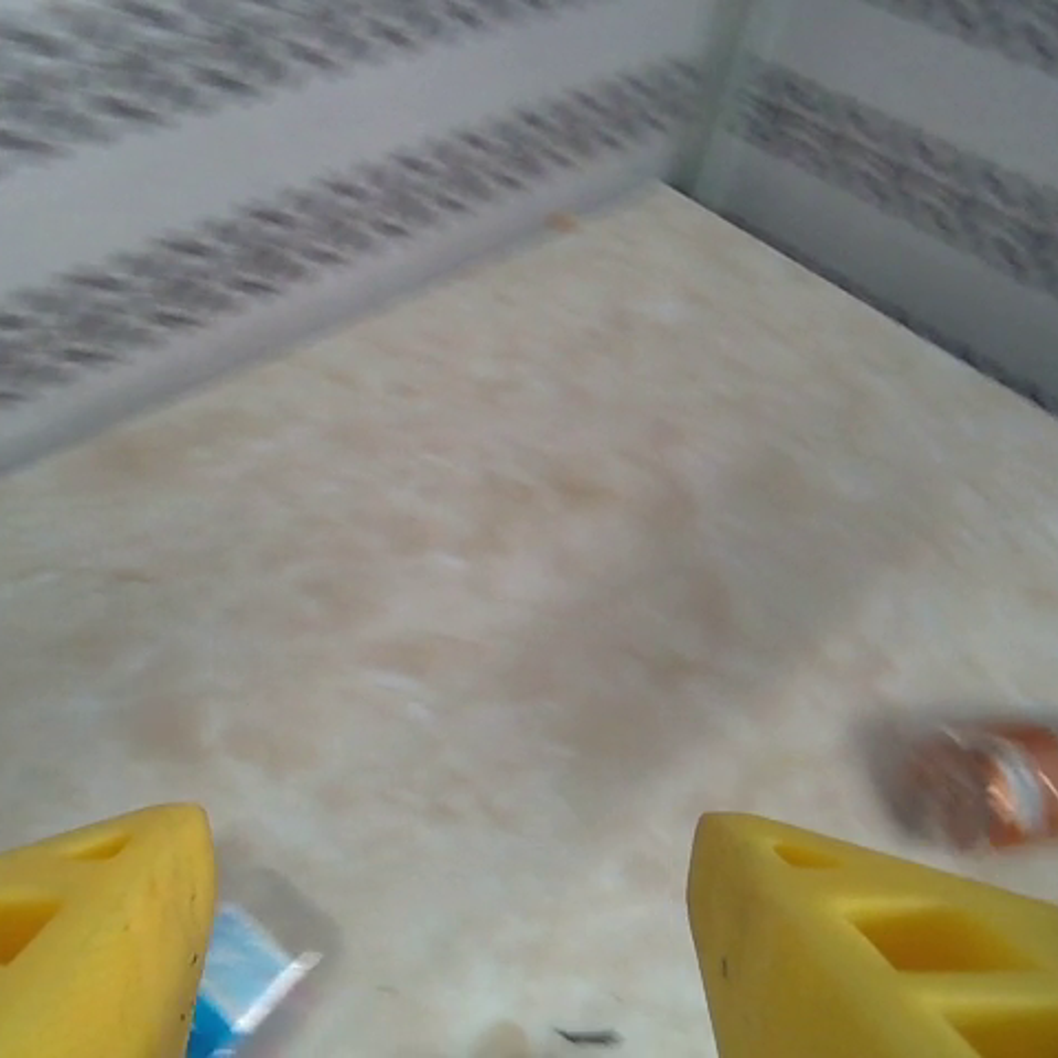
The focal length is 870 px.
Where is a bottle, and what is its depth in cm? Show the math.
Position in the image: (981, 783)
Edges: (1028, 719), (1028, 843)
Size in the image = 843 - 719 = 124 px
Actual size: about 5.7 cm
Depth = focal length * actual size / size in the image = 870 * 5.7 / 124 = 40.0 cm
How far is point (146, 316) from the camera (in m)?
0.539
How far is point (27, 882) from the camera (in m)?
0.072
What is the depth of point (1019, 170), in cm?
62.9
